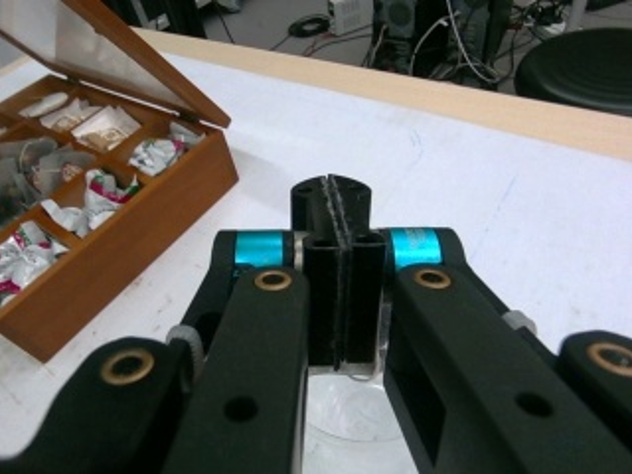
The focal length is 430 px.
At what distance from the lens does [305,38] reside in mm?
2066

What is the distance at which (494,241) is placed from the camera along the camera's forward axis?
285 millimetres

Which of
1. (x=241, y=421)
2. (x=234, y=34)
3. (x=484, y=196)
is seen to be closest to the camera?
(x=241, y=421)

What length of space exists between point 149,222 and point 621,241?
0.30 meters

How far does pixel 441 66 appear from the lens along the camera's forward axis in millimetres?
1661

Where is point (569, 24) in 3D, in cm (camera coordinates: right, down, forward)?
(84.8, -71.3, 147.8)

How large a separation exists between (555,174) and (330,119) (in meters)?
0.19

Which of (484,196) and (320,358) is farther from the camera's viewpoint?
(484,196)

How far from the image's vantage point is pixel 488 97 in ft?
1.37

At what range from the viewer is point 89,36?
0.25 meters

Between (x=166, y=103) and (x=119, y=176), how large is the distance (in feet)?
0.23

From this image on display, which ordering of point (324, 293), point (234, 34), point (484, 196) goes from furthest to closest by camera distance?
point (234, 34) → point (484, 196) → point (324, 293)

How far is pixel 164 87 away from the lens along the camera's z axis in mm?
288

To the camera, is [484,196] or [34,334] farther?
[484,196]

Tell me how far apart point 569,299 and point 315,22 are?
2.20m

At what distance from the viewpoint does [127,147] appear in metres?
0.33

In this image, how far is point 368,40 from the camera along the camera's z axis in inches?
77.17

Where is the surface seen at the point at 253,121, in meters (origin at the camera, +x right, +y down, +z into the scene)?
(-0.061, -0.112, 0.414)

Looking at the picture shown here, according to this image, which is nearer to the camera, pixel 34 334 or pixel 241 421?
pixel 241 421

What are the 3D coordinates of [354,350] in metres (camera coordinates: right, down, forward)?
(0.009, 0.026, 0.098)

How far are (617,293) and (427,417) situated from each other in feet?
0.76

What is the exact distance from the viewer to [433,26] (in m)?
1.50

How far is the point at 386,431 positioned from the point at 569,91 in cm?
75.0
